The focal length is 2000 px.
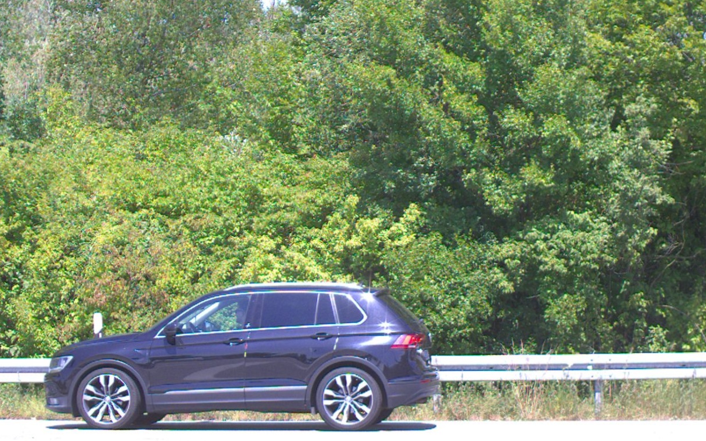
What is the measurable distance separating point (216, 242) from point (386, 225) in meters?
3.57

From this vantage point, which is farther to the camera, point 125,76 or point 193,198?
point 125,76

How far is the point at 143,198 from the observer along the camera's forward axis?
3135 centimetres

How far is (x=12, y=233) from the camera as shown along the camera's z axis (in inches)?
1110

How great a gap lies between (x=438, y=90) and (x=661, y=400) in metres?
5.10

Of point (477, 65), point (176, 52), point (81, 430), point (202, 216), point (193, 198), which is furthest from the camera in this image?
point (176, 52)

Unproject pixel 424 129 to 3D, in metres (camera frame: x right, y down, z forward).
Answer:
(0.97, -1.23, 27.28)

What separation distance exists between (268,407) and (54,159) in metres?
11.8

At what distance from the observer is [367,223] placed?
26858mm

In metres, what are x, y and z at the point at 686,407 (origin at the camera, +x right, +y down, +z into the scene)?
(4.09, 2.28, 24.61)

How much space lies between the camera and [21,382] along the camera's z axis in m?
27.8

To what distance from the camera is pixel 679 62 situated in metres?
26.6

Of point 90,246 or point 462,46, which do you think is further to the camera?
point 90,246

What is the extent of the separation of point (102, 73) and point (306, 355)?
64.7 feet

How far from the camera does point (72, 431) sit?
21.2 m

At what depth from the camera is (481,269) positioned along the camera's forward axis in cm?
2630

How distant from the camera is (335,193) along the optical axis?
27731 mm

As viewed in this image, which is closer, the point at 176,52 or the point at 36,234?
the point at 36,234

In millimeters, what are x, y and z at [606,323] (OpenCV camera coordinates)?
(3435, 1381, 27296)

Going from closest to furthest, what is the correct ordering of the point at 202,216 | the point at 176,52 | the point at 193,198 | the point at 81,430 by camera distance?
1. the point at 81,430
2. the point at 202,216
3. the point at 193,198
4. the point at 176,52

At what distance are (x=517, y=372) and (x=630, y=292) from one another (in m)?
4.33

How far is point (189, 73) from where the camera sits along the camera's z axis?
39273 millimetres

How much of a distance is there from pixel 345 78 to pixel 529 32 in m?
3.56
